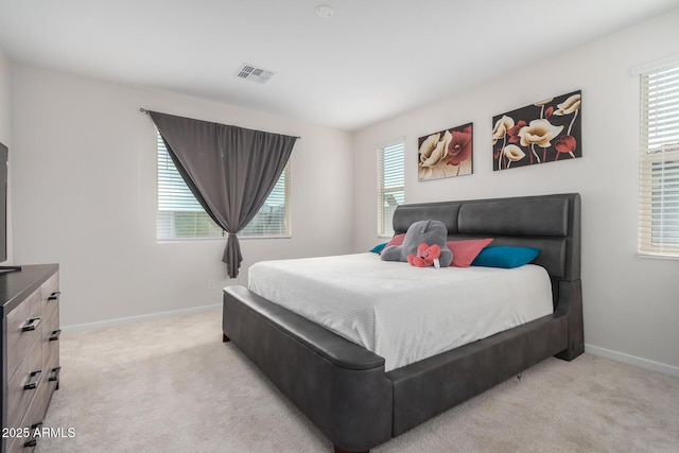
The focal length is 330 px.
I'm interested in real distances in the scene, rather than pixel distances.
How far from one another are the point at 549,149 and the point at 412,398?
251 cm

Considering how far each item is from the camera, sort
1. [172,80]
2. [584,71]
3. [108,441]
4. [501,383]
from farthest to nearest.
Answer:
[172,80] → [584,71] → [501,383] → [108,441]

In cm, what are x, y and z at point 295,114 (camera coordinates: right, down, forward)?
(-58, -148, 430)

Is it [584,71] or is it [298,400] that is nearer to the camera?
[298,400]

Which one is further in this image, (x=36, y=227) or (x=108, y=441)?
(x=36, y=227)

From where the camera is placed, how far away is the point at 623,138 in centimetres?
246

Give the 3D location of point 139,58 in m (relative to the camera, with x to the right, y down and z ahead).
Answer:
(-1.75, -1.47, 2.85)

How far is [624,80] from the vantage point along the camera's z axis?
2.46 meters

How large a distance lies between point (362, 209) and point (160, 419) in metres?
3.77

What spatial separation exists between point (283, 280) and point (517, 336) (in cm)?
158

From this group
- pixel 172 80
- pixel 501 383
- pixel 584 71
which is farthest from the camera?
pixel 172 80

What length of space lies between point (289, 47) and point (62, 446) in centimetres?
291

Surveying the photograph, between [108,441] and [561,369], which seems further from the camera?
[561,369]

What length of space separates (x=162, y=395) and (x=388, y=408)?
144 cm

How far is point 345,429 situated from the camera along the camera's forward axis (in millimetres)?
1382

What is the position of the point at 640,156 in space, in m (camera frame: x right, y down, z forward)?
(2.21, -0.51, 2.39)

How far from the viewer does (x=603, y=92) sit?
2568 mm

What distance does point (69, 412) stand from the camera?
1824 mm

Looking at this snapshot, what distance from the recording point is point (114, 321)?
335 cm

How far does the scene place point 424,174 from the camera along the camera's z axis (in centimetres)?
402

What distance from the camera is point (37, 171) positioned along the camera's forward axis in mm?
2996

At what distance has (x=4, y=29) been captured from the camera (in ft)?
7.88

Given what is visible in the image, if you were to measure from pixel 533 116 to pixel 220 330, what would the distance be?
3.59 meters
